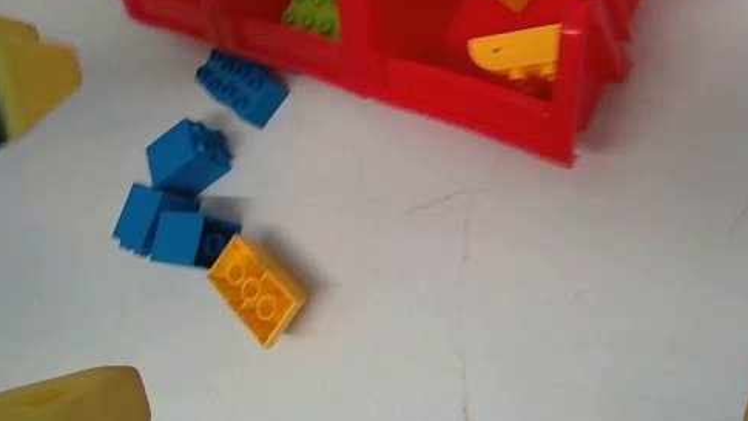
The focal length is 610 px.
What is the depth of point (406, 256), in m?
0.324
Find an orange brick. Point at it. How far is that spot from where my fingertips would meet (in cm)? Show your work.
Where the fingertips would meet: at (446, 398), depth: about 9.4 cm
Orange brick: at (256, 290), depth: about 34.5 cm
Forward = object depth - fingertip depth = 34.5 - 9.4 = 25.1 cm
Right of the fingertips: about -10.5 cm
Down from the fingertips: about 2.8 cm
Total distance = sqrt(forward^2 + right^2 + down^2) = sqrt(25.1^2 + (-10.5)^2 + 2.8^2) = 27.4 cm
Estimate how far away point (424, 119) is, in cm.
34.2
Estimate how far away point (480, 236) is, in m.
0.308
